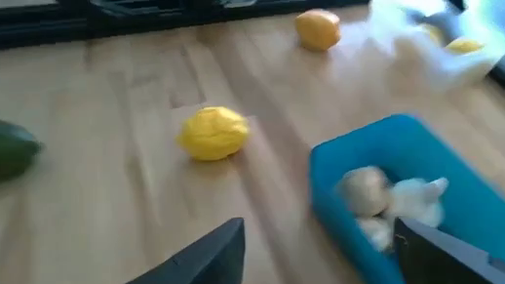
Considering the whitish garlic bulb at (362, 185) and the yellow lemon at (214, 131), the object farther from the gripper's fingertips is the yellow lemon.
In the image, the sideways direction away from the green fruit at (9, 146) for the gripper is right.
